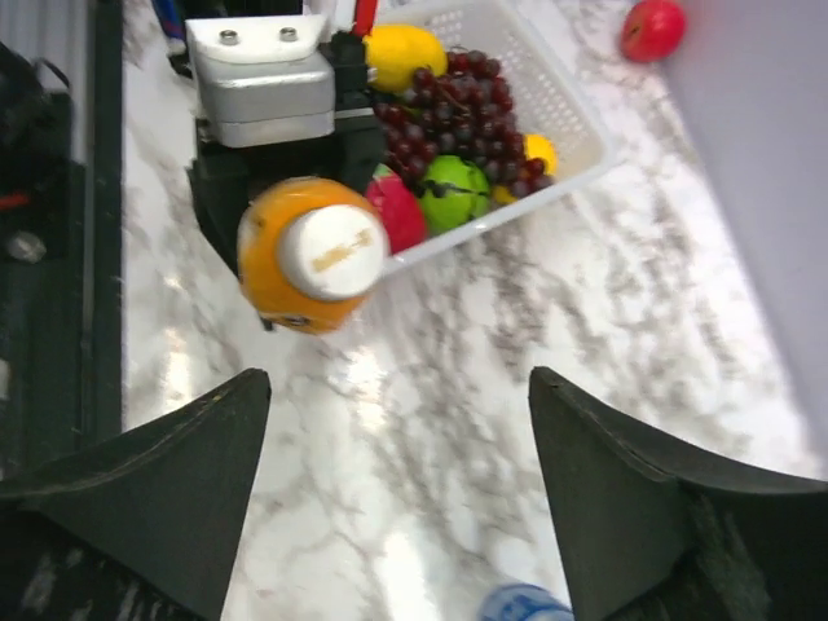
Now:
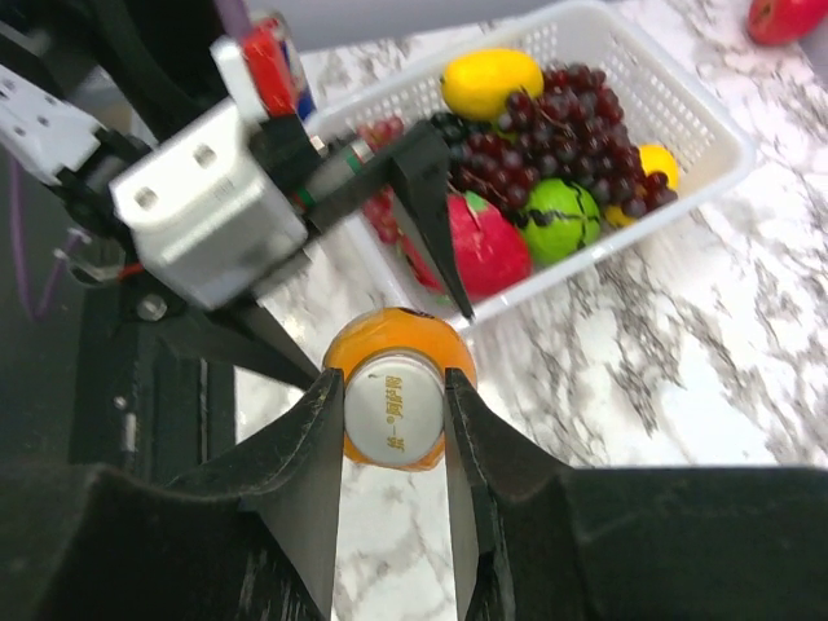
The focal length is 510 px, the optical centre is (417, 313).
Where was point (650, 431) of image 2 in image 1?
[518, 384]
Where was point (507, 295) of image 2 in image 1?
[403, 256]
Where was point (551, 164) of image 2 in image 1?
[449, 141]
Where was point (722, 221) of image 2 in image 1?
[588, 209]
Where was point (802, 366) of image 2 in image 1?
[639, 334]
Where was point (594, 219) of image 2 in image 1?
[483, 195]
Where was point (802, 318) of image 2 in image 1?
[642, 295]
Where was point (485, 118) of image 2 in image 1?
[392, 90]
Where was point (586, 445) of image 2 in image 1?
[464, 396]
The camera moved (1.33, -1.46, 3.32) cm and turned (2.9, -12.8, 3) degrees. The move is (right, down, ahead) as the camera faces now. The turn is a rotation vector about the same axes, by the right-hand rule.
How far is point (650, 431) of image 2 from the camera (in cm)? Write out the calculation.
Same point in image 1: (518, 384)
Lens distortion: small
With the camera's turn undone = (518, 384) rotated by (-2.9, 12.8, -3) degrees = (650, 408)
Disparity in y = 408 − 431 = -23 px
Pixels from centre = 408 − 313 = 95 px
Depth = (focal length × move down − pixels from centre × move ahead) / disparity = (510 × (-1.46) − 95 × 3.32) / (-23) = (-744.6 − 315.4) / (-23) = -1060 / (-23) = 46.1 cm
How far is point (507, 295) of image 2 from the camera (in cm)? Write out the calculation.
Same point in image 1: (403, 256)
Lens distortion: small
With the camera's turn undone = (403, 256) rotated by (-2.9, 12.8, -3) degrees = (516, 279)
Disparity in y = 279 − 295 = -16 px
Pixels from centre = 279 − 313 = -34 px
Depth = (focal length × move down − pixels from centre × move ahead) / disparity = (510 × (-1.46) − (-34) × 3.32) / (-16) = (-744.6 − (-112.88)) / (-16) = -631.72 / (-16) = 39.5 cm
